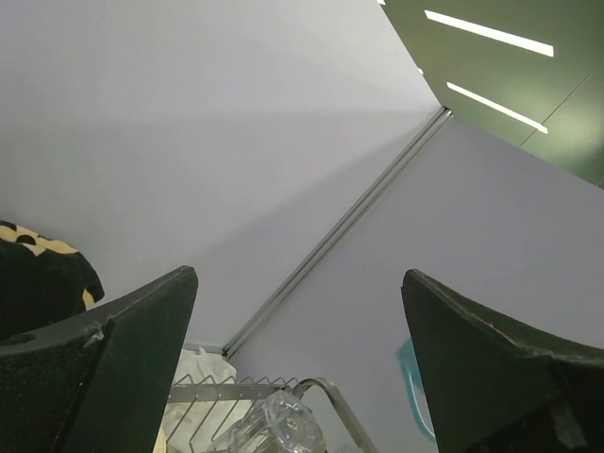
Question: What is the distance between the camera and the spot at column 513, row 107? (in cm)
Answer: ~257.5 cm

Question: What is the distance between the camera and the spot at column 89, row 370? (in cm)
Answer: ~7.8 cm

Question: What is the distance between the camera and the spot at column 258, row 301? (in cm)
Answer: ~108.5 cm

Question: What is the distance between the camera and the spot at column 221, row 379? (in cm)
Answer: ~87.1 cm

